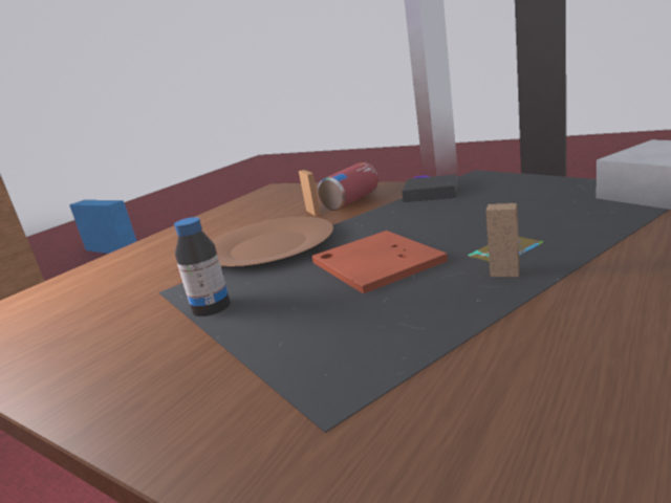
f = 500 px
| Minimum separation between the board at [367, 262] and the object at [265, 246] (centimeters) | 2 |
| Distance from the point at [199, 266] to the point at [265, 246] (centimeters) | 23 |
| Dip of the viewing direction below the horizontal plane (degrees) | 20 |
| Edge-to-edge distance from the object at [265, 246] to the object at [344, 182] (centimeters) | 8 |
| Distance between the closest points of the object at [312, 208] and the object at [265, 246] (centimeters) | 5 |
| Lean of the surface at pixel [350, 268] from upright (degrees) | 90 |
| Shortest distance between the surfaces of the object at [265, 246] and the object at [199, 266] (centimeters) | 7 |
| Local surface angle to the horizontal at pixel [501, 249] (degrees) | 90 |
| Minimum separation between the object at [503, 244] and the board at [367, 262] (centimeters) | 6 |
